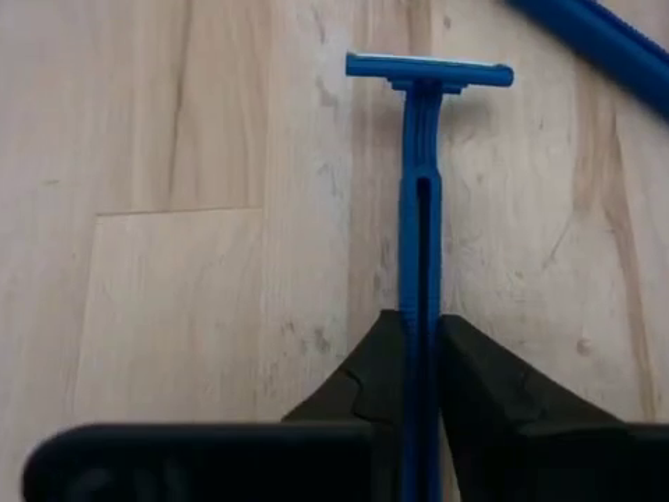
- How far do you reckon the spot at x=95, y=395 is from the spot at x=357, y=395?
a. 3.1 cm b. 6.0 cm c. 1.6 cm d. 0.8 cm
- b
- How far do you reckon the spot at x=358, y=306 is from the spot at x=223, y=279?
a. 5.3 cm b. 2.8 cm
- b
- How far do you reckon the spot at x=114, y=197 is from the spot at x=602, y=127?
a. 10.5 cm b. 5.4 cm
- a
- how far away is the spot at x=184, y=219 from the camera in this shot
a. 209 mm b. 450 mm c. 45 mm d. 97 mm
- d
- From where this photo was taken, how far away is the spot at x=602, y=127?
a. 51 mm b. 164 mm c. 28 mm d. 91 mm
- d
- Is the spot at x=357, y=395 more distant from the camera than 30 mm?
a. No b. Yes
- b
